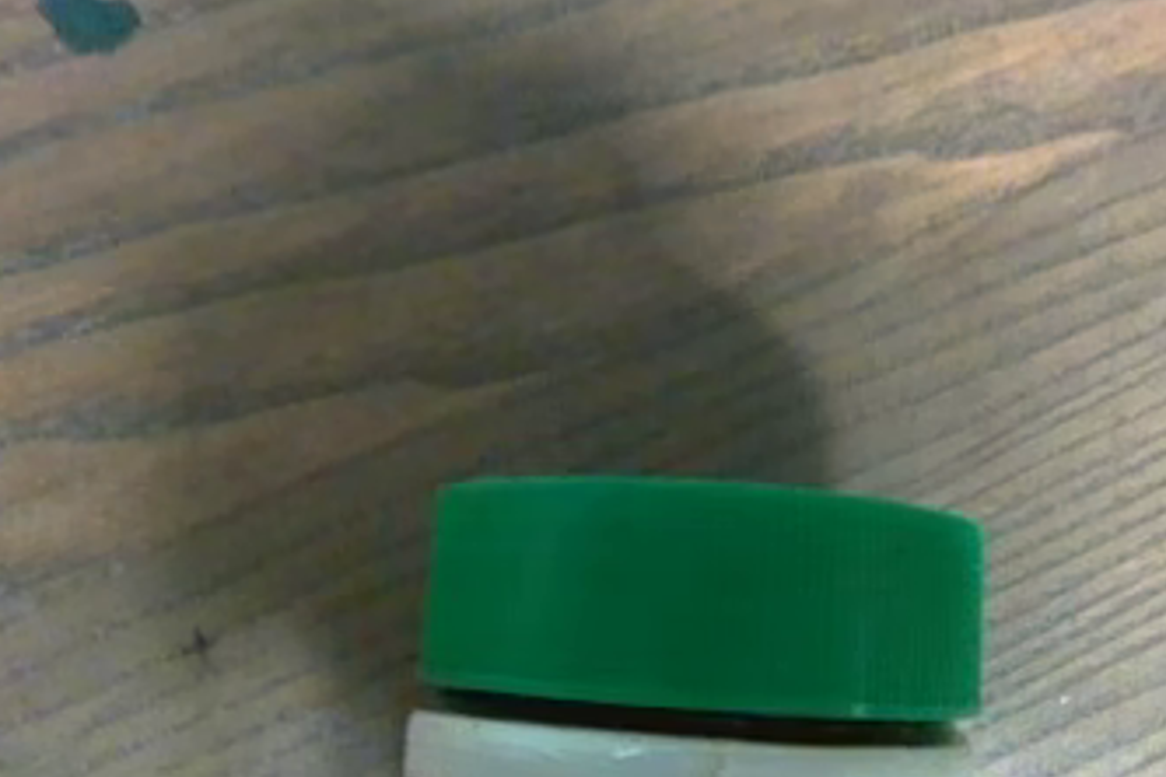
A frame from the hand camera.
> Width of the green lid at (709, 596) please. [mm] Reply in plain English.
Measured across, the green lid at (709, 596) comes to 22 mm.
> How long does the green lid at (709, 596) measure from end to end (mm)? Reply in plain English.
Lengthwise, the green lid at (709, 596) comes in at around 59 mm.
